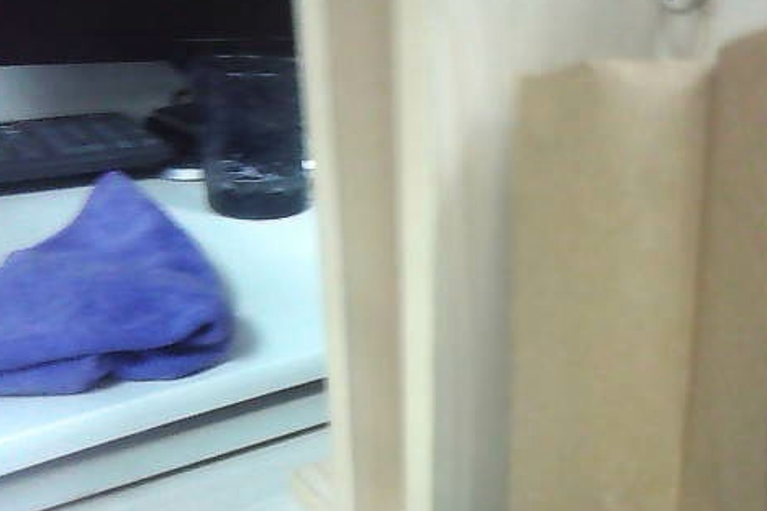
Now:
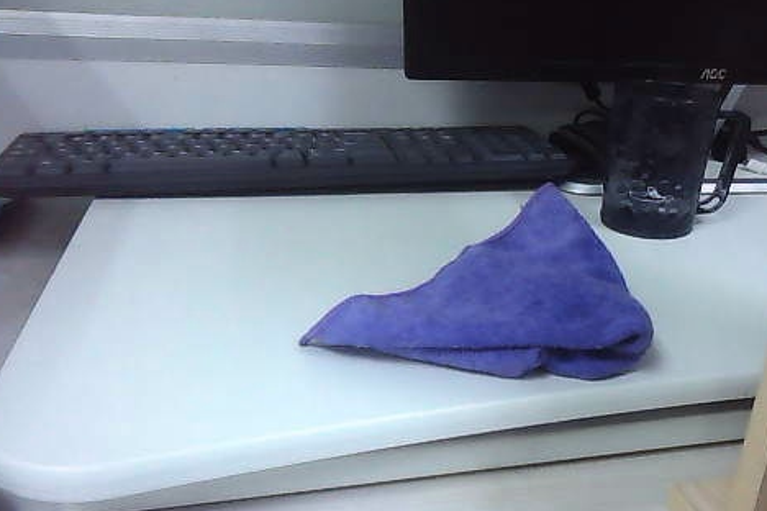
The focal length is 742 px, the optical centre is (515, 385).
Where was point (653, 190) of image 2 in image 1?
[250, 170]
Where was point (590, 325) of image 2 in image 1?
[157, 322]
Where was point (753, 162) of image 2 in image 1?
hidden
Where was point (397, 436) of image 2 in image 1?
out of view
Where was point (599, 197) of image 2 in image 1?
[203, 182]
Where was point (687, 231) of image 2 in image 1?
[302, 208]
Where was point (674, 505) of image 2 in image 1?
[294, 490]
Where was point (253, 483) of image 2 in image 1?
out of view
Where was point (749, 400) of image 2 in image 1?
hidden
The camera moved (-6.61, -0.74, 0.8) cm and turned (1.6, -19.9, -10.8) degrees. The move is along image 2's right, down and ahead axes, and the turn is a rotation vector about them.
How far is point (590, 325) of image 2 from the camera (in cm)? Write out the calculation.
Same point in image 1: (157, 322)
Lens distortion: small
With the camera's turn undone = (157, 322) rotated by (-1.6, 19.9, 10.8) degrees = (452, 311)
Disparity in x = 452 − 590 = -138 px
Pixels from centre = 452 − 515 = -63 px
Depth = (focal length × move right − pixels from centre × move ahead) / disparity = (742 × (-6.61) − (-63) × 0.8) / (-138) = (-4904.62 − (-50.4)) / (-138) = -4854.22 / (-138) = 35.2 cm
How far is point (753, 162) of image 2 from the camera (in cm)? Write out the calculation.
Same point in image 1: hidden, so can't triangulate
Depth ≈ 74.1 cm
